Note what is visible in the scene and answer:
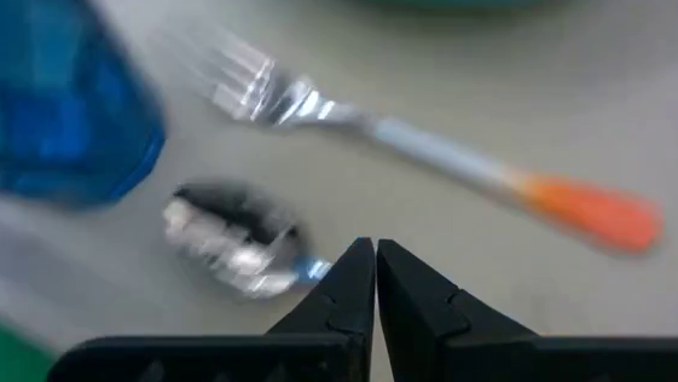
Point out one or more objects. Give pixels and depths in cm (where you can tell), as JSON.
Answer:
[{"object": "fork", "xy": [435, 156], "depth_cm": 15.4}, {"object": "spoon", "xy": [231, 233], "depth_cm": 13.7}, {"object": "cup", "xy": [42, 92]}]

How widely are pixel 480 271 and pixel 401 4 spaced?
0.396ft

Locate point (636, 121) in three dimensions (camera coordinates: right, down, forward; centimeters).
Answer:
(12.5, -2.9, 16.2)

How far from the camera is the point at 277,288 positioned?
137mm

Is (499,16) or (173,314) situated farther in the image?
(499,16)

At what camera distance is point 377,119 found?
158 millimetres

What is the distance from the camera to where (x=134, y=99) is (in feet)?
0.481

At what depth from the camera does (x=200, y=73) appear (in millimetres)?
163

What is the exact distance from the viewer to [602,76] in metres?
0.167

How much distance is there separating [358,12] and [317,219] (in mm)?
96

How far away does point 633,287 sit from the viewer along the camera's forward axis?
0.468 ft

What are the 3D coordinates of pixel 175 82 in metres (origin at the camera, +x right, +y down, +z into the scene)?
(-0.067, -0.045, 0.161)

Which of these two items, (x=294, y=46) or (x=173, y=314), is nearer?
(x=173, y=314)

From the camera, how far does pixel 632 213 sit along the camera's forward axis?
0.487ft

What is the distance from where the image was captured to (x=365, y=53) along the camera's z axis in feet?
0.550

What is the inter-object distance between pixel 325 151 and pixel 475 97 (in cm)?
6.8

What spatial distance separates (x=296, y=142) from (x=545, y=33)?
0.122m
